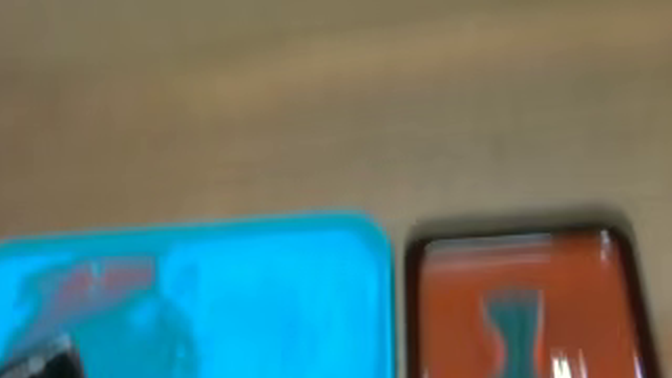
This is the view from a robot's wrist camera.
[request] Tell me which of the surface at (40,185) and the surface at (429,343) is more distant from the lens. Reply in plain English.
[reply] The surface at (40,185) is more distant.
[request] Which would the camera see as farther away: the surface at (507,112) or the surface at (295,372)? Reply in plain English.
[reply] The more distant is the surface at (507,112).
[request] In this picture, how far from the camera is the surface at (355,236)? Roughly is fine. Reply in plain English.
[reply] Close to 63 centimeters.
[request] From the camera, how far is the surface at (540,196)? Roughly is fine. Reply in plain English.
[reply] It's about 61 centimeters away.
